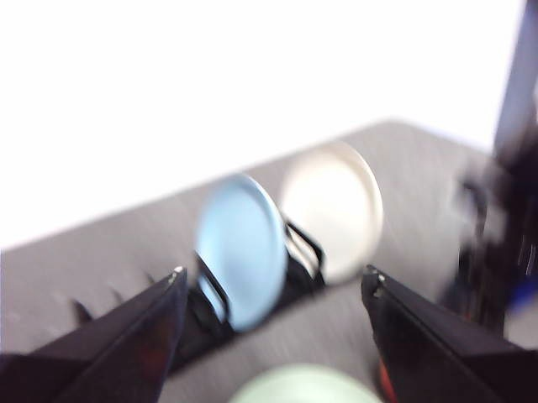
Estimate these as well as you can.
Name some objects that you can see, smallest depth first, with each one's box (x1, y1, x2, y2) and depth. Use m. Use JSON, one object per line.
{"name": "red object", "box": [379, 359, 397, 403], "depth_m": 0.443}
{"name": "light blue plate", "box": [197, 175, 287, 332], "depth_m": 0.559}
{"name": "white plate", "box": [280, 142, 383, 284], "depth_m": 0.620}

